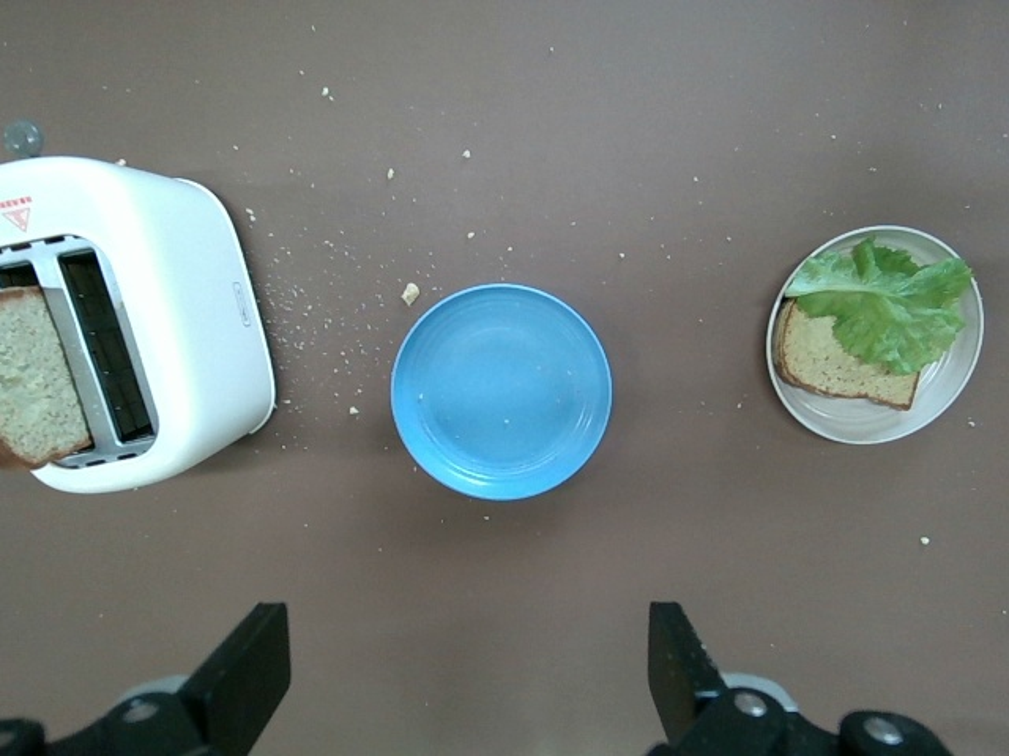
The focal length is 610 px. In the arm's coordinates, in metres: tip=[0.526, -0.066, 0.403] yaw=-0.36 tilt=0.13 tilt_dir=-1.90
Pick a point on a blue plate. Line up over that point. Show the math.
Blue plate: at (502, 385)
Where the gripper would land: (496, 359)
Gap right in the image ≈ 0.005 m
Gap up in the image ≈ -0.025 m
Image right, in the arm's axes = (cos(yaw), sin(yaw)) = (cos(-0.36), sin(-0.36)) = (0.936, -0.352)
Image up, in the arm's axes = (-sin(yaw), cos(yaw)) = (0.352, 0.936)
Move = gap right × image right + gap up × image up = 0.005 × (0.936, -0.352) + (-0.025) × (0.352, 0.936) = (-0.004, -0.025) m
New position = tip + move = (0.526, -0.066) + (-0.004, -0.025) = (0.522, -0.091) m
Distance to move = √((-0.004)² + (-0.025)²) = 0.025 m
Lined up to begin with (within 0.02 m)? 0.025 ≥ 0.02, so no
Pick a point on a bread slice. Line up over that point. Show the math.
Bread slice: at (43, 426)
Where the gripper would land: (496, 359)
Gap right in the image ≈ -0.278 m
Gap up in the image ≈ -0.002 m
Image right, in the arm's axes = (cos(yaw), sin(yaw)) = (cos(-0.36), sin(-0.36)) = (0.936, -0.352)
Image up, in the arm's axes = (-sin(yaw), cos(yaw)) = (0.352, 0.936)
Move = gap right × image right + gap up × image up = -0.278 × (0.936, -0.352) + (-0.002) × (0.352, 0.936) = (-0.261, 0.096) m
New position = tip + move = (0.526, -0.066) + (-0.261, 0.096) = (0.265, 0.030) m
Distance to move = √((-0.261)² + 0.096²) = 0.278 m
Lined up to begin with (within 0.02 m)? 0.278 ≥ 0.02, so no
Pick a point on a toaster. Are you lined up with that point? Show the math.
Toaster: at (131, 251)
Where the gripper would land: (496, 359)
Gap right in the image ≈ -0.228 m
Gap up in the image ≈ 0.102 m
Image right, in the arm's axes = (cos(yaw), sin(yaw)) = (cos(-0.36), sin(-0.36)) = (0.936, -0.352)
Image up, in the arm's axes = (-sin(yaw), cos(yaw)) = (0.352, 0.936)
Move = gap right × image right + gap up × image up = -0.228 × (0.936, -0.352) + 0.102 × (0.352, 0.936) = (-0.178, 0.176) m
New position = tip + move = (0.526, -0.066) + (-0.178, 0.176) = (0.348, 0.110) m
Distance to move = √((-0.178)² + 0.176²) = 0.250 m
Lined up (within 0.02 m)? 0.250 ≥ 0.02, so no
